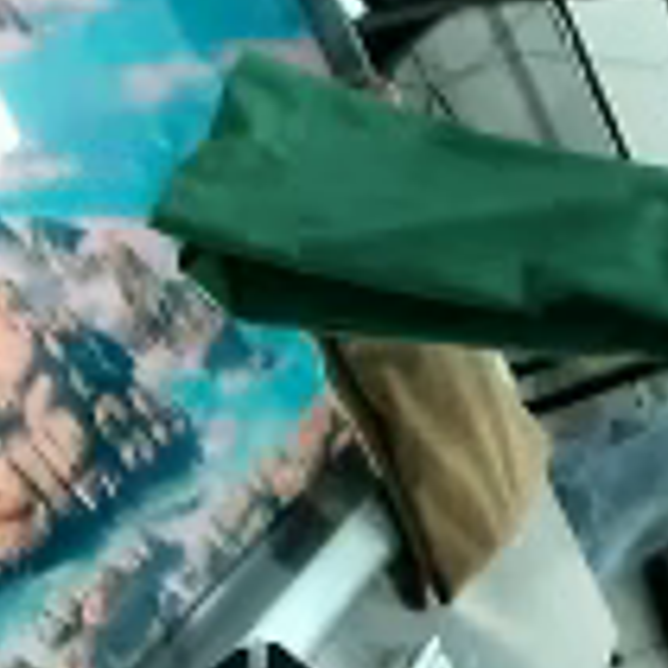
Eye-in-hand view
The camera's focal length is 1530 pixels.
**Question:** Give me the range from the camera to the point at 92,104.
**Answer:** 84.1 centimeters.

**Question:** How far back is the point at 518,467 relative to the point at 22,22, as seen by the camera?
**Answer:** 24.4 centimeters.

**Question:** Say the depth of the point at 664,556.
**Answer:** 365.3 centimeters.

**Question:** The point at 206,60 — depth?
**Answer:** 98.2 centimeters.

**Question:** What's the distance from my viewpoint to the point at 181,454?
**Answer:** 79.6 centimeters.

